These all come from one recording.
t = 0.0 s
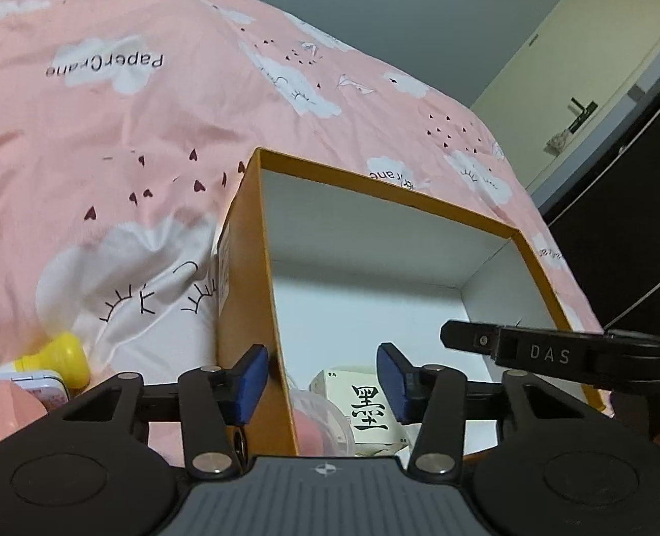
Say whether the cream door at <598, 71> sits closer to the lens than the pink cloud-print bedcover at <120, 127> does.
no
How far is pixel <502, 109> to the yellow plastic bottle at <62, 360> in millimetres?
approximately 2690 millimeters
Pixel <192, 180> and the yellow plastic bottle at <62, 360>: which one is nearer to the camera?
the yellow plastic bottle at <62, 360>
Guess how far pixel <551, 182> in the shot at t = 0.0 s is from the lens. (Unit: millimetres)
approximately 1947 millimeters
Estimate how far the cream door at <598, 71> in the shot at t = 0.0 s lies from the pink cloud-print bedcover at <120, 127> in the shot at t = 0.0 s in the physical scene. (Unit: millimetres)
approximately 2456 millimeters
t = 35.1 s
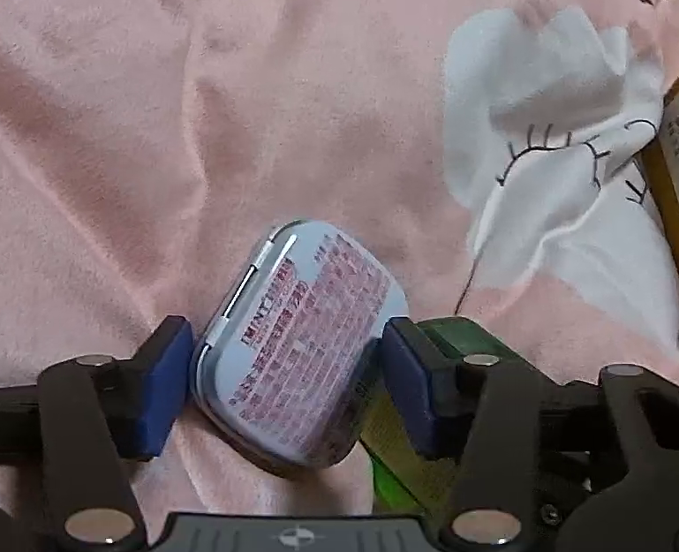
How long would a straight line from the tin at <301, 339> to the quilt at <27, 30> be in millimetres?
approximately 96 millimeters
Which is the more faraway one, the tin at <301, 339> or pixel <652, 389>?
the tin at <301, 339>
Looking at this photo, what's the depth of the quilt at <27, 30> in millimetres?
approximately 135 millimeters
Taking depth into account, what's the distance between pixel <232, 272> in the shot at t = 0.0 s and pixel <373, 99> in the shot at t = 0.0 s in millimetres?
approximately 790 millimeters
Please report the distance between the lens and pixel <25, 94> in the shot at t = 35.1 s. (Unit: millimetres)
approximately 134 millimeters
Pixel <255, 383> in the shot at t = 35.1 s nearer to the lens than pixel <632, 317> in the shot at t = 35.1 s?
yes
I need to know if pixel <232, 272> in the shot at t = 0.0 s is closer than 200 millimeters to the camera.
no
